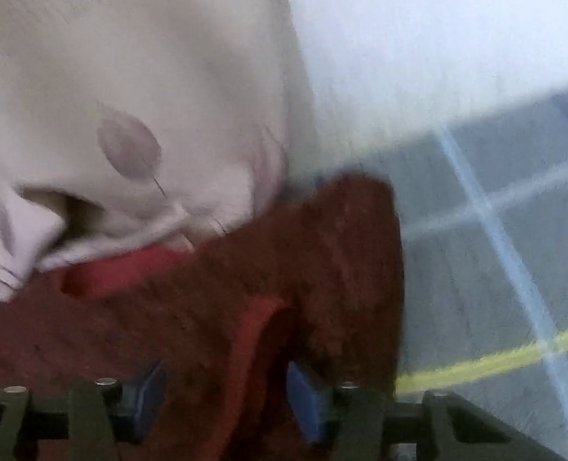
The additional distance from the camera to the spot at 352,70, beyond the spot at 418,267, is 79 mm.
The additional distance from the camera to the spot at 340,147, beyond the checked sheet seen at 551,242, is 152 mm.
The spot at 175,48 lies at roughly 296 mm from the camera.
